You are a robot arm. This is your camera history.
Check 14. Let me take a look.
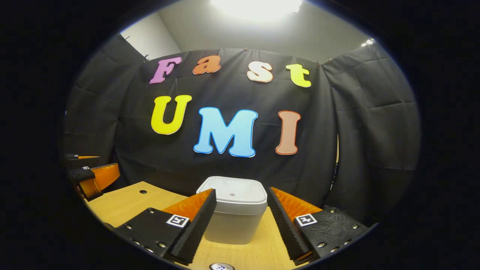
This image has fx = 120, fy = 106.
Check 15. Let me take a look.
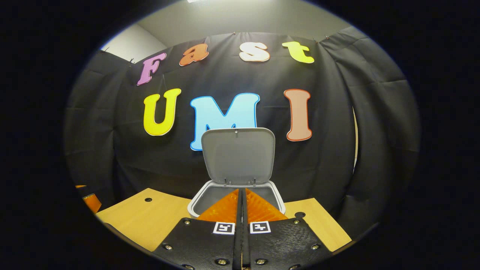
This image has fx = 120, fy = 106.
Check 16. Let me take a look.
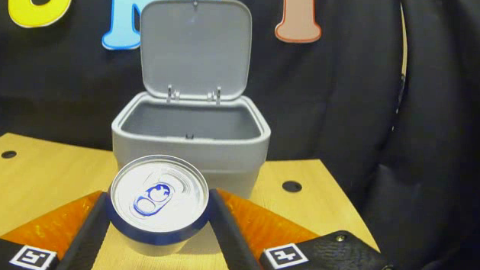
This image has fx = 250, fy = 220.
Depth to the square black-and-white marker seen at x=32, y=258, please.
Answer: 5.3 cm from the camera.
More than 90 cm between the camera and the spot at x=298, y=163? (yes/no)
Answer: No
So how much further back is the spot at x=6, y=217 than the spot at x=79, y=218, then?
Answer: Around 18.8 cm deeper.
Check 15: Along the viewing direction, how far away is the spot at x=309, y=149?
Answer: It's about 55.3 cm away.
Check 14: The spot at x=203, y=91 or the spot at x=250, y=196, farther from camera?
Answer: The spot at x=203, y=91 sits farther back.
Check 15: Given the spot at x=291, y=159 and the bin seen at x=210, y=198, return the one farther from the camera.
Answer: The spot at x=291, y=159 is further away.
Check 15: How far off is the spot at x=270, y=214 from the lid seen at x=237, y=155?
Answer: I get 24.6 cm.
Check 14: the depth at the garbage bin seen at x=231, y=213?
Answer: 23.8 cm.
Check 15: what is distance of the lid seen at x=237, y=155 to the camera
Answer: Close to 32.5 cm.
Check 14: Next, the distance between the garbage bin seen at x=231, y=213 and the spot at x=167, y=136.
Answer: It's about 64.5 cm.
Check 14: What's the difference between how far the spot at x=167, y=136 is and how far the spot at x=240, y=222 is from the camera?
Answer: That's about 41.4 cm.
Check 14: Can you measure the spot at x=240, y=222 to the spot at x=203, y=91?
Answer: approx 78.0 cm
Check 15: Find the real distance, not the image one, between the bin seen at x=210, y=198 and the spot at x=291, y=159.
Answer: Close to 43.6 cm.
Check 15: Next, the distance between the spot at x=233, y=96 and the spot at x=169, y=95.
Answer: approx 38.4 cm
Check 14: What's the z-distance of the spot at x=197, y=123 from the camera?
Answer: I'd estimate 66.5 cm.
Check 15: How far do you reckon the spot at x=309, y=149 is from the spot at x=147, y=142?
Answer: That's roughly 94.4 cm.
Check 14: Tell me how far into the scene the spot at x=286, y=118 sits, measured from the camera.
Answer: The spot at x=286, y=118 sits about 68.3 cm away.
